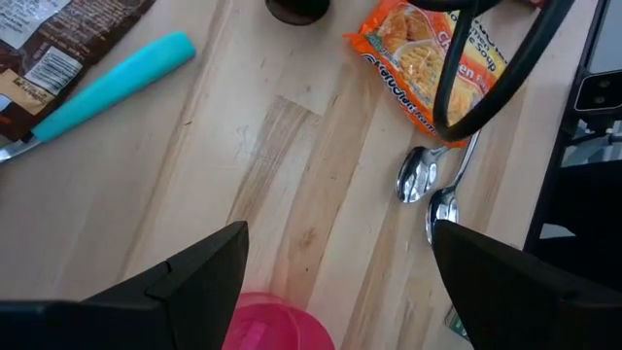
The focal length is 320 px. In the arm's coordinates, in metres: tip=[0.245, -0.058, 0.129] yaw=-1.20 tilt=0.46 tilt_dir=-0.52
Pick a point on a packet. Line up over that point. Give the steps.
Packet: at (59, 33)
Spot straight below the gripper: (262, 191)
Gap right in the picture ≈ -0.121 m
Gap up in the picture ≈ 0.100 m
Picture right, in the arm's axes = (cos(yaw), sin(yaw)) = (cos(-1.20), sin(-1.20)) = (0.362, -0.932)
Picture up, in the arm's axes = (-sin(yaw), cos(yaw)) = (0.932, 0.362)
Move = gap right · picture right + gap up · picture up = -0.121 · (0.362, -0.932) + 0.100 · (0.932, 0.362) = (0.049, 0.149) m
Target = tip + move = (0.245, -0.058) + (0.049, 0.149) = (0.294, 0.091) m
Length of the move = √(0.049² + 0.149²) = 0.157 m
Lined up before the move (within 0.02 m)? 0.157 ≥ 0.02, so no
